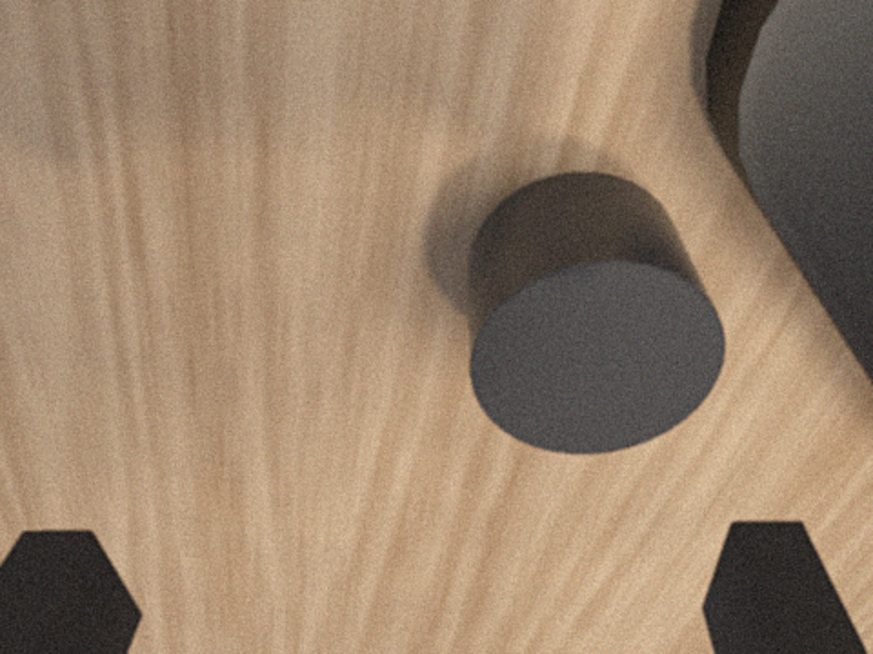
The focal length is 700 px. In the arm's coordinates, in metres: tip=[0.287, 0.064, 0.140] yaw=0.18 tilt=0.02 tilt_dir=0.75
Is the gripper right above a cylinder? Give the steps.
Cylinder: at (588, 317)
Where the gripper would land: (436, 202)
Error right in the image ~ 0.035 m
Error up in the image ~ -0.005 m
Image right, in the arm's axes = (cos(yaw), sin(yaw)) = (cos(0.18), sin(0.18)) = (0.984, 0.179)
Image up, in the arm's axes = (-sin(yaw), cos(yaw)) = (-0.179, 0.984)
Move = error right * image right + error up * image up = 0.035 * (0.984, 0.179) + (-0.005) * (-0.179, 0.984) = (0.035, 0.001) m
Goal = tip + move = (0.287, 0.064) + (0.035, 0.001) = (0.322, 0.065) m
Distance to move = sqrt(0.035**2 + 0.001**2) = 0.035 m
Lined up (within 0.02 m)? 0.035 >= 0.02, so no
